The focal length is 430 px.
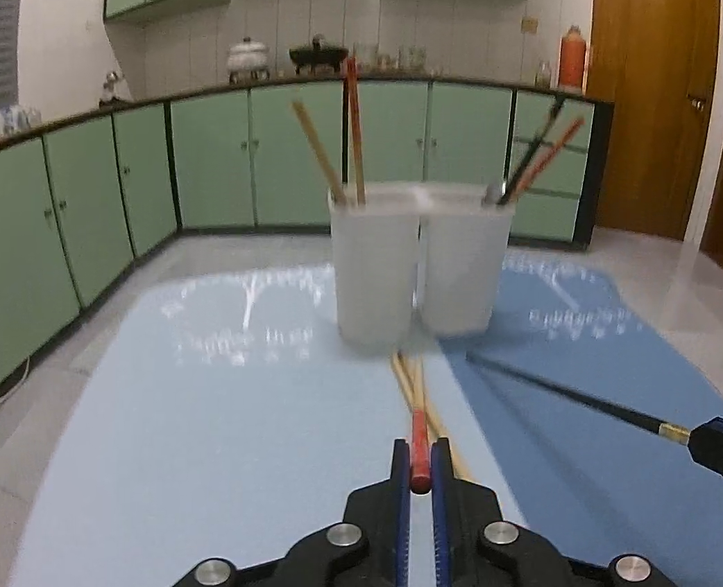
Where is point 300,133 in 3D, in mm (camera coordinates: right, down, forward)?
(-300, -748, 1879)

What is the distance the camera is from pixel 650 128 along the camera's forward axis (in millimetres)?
1994

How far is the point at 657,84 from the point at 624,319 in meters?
2.423

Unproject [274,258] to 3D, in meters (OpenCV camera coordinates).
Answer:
(-0.387, -0.157, 1.864)

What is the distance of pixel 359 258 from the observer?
1.099 ft

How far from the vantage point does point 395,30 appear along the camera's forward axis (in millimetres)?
2037

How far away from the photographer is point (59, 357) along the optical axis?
1241 mm

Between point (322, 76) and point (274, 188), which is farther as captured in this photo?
point (274, 188)

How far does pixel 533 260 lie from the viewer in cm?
181.7

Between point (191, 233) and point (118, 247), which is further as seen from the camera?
point (191, 233)

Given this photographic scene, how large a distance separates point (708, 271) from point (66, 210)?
3113 millimetres

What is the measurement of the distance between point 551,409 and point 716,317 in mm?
1784

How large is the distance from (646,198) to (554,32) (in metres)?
1.179

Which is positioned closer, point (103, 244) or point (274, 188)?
point (103, 244)

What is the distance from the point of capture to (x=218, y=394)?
31.4 centimetres

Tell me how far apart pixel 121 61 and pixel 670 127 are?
3367mm

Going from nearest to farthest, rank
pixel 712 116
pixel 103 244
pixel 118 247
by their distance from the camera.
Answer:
pixel 103 244
pixel 118 247
pixel 712 116

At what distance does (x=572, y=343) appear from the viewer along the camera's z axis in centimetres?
36.4

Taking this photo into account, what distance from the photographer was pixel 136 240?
5.923 feet

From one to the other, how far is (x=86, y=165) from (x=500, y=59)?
2085 mm

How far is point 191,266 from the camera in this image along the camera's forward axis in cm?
185.0

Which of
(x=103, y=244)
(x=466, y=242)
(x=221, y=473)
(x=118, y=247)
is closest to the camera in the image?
(x=221, y=473)

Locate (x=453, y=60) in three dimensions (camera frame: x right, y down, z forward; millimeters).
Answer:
(459, -1305, 2067)
